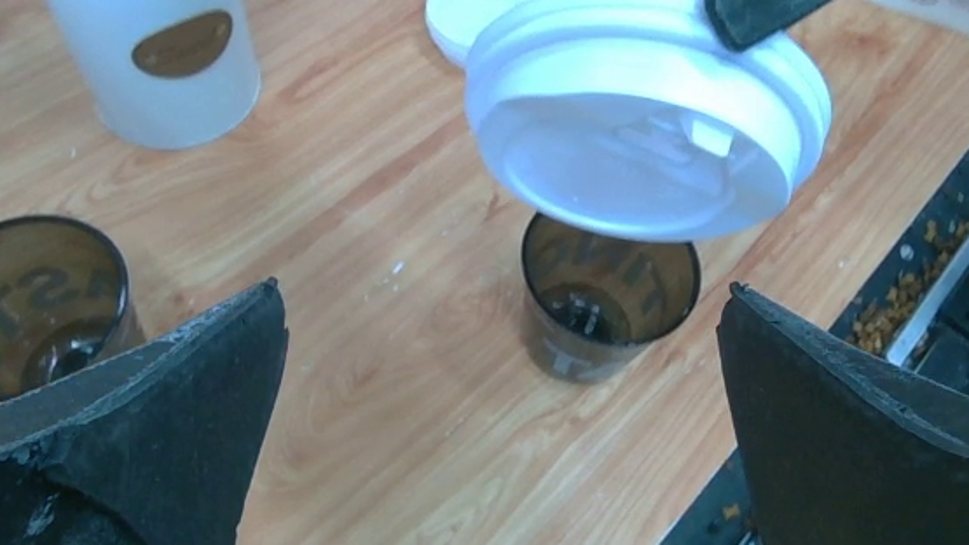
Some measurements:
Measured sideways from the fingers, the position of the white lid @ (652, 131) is 3.3 cm to the right.
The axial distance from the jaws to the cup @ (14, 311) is 11.5 cm.
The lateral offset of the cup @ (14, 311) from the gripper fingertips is 24.5 cm to the left.
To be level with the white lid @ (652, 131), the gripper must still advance 4.0 cm.
